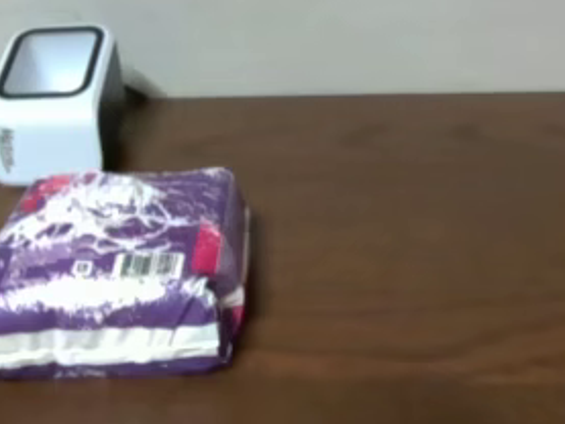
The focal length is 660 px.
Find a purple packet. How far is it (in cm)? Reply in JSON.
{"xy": [105, 290], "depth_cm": 30.2}
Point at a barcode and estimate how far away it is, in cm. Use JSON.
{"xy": [160, 261], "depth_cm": 31.2}
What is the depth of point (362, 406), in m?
0.306
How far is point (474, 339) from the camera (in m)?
0.340
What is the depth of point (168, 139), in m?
0.551
